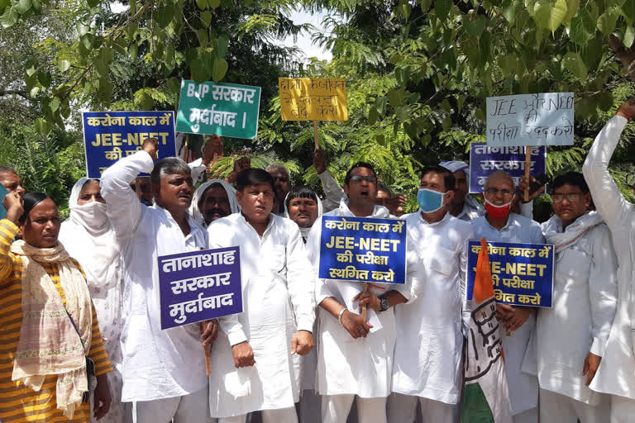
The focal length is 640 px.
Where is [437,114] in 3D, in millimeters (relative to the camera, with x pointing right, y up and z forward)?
(2014, 1626, 10773)

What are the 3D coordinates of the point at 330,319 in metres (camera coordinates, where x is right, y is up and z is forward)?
(0.09, -0.73, 4.34)

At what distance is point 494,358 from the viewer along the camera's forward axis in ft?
14.4

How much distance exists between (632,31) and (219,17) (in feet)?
30.7

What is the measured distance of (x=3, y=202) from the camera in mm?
3436

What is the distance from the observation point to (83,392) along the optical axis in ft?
11.7

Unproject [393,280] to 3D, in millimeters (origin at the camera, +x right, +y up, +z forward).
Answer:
(490, -447, 4168)

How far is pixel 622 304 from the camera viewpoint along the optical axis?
162 inches

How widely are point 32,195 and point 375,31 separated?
28.7 ft

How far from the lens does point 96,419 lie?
3.88 meters

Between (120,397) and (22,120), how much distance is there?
17914 millimetres

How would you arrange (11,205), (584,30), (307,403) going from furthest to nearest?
(307,403), (11,205), (584,30)

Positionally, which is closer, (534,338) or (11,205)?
(11,205)

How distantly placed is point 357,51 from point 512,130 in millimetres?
6318

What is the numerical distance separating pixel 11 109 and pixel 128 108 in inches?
447

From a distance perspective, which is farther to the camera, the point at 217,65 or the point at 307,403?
the point at 307,403

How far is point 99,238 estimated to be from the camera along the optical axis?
433 centimetres

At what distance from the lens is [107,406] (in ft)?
12.5

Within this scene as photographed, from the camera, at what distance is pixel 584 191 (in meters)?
4.56

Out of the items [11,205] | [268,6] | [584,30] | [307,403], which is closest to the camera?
[584,30]

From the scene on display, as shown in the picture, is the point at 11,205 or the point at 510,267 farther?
the point at 510,267

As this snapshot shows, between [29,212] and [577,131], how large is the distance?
994 centimetres

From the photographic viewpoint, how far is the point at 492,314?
4.46 metres
